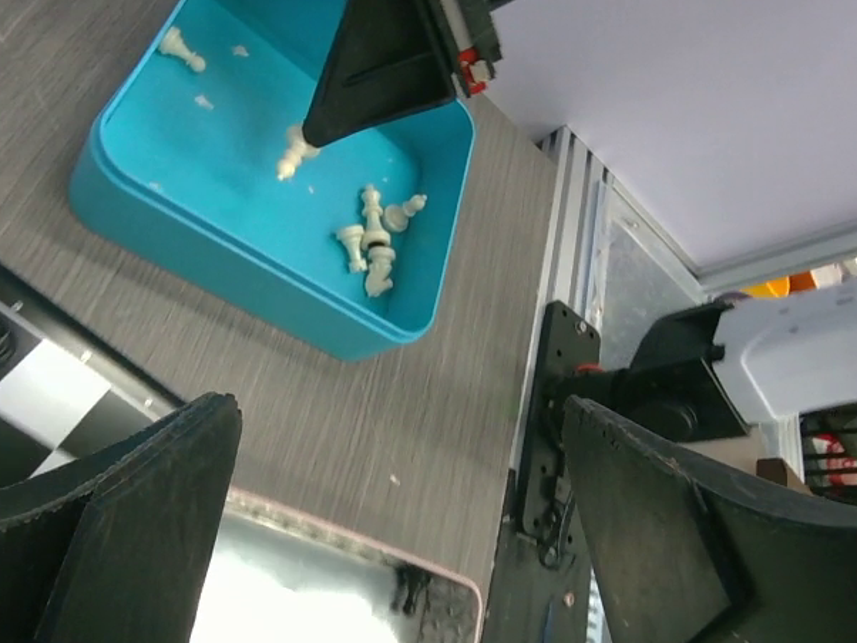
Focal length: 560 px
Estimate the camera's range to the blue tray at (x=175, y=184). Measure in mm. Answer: Roughly 292 mm.
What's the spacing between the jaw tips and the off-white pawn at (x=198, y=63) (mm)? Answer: That's about 259 mm.
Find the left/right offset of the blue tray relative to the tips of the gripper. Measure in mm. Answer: 120 mm to the left.
